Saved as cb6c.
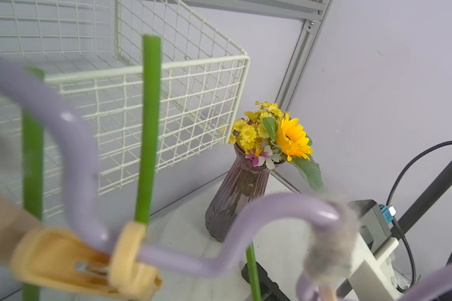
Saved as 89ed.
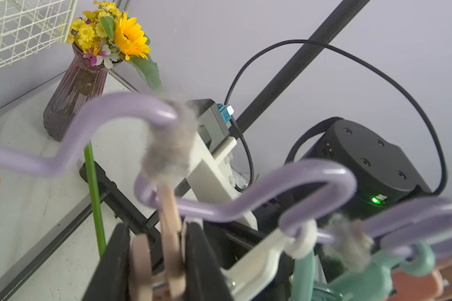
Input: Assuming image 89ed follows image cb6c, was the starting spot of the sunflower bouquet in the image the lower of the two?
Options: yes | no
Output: yes
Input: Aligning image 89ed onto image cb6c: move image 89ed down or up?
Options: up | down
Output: down
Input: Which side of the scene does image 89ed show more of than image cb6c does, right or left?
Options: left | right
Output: right
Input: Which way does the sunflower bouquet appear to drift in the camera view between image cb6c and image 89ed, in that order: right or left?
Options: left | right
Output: left
